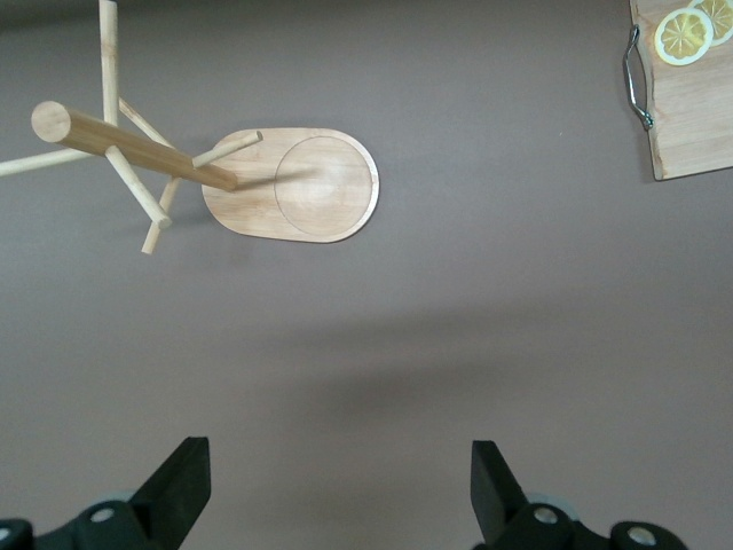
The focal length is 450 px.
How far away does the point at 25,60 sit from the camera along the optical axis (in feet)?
1.813

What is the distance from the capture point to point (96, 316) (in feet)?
1.904

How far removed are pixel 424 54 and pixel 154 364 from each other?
52.0cm

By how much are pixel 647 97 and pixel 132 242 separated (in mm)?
650

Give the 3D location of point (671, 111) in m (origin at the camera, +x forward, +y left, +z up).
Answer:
(0.500, -0.343, 0.191)

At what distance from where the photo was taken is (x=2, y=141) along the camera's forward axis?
0.564 metres

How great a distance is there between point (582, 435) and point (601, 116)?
0.394m

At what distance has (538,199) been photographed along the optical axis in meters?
0.535

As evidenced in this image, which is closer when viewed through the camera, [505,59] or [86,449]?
[505,59]

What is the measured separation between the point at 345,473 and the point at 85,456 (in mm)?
357

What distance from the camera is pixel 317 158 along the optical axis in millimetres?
538

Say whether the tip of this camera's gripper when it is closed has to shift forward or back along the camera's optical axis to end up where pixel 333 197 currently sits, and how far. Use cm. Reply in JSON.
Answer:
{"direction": "forward", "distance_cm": 37.7}

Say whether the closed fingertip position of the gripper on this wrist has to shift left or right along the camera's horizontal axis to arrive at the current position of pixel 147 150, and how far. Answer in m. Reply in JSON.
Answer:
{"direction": "left", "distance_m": 0.165}

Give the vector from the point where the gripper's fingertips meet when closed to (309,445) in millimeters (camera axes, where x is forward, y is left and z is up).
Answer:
(417, 69, -155)

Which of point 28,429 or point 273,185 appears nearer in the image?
point 273,185

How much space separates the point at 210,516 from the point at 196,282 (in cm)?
31.9

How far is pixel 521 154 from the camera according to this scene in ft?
1.743

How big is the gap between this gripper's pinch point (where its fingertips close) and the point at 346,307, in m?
0.398

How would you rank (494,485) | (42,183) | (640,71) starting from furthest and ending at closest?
1. (42,183)
2. (640,71)
3. (494,485)

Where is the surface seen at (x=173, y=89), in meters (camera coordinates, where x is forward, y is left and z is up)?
(0.547, 0.244, 0.236)

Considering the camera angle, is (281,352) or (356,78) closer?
(356,78)

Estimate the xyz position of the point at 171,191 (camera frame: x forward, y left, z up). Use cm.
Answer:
(41.2, 18.6, 8.2)

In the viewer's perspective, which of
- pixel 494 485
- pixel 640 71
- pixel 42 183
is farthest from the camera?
pixel 42 183

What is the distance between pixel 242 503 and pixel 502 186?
1.754 ft

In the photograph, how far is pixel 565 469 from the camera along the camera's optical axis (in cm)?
56.6

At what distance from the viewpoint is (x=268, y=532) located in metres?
0.596

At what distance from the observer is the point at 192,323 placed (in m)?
0.574
